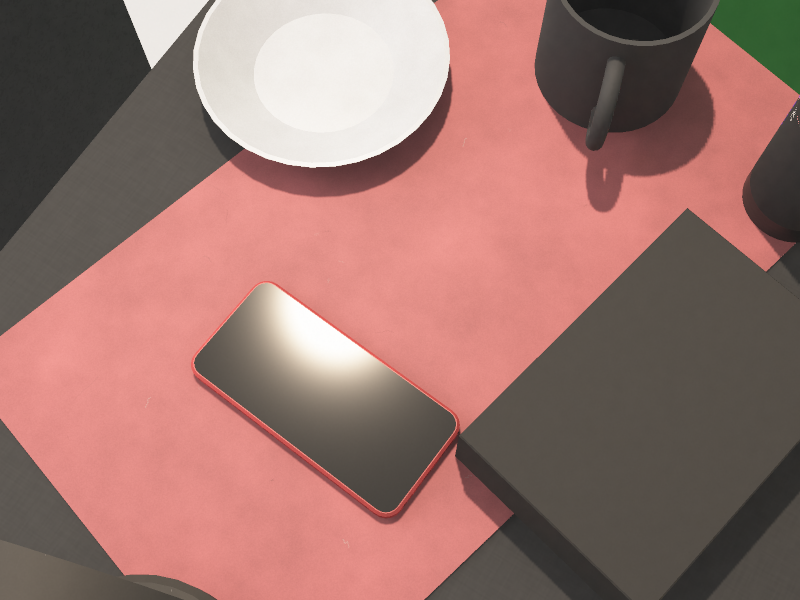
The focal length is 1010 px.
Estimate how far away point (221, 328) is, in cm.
55.7
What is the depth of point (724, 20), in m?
0.958
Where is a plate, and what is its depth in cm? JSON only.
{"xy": [320, 75], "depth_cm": 62.2}
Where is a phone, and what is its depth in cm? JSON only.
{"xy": [326, 398], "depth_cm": 54.2}
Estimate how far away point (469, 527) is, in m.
0.525
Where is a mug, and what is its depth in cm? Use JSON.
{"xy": [615, 61], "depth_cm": 53.8}
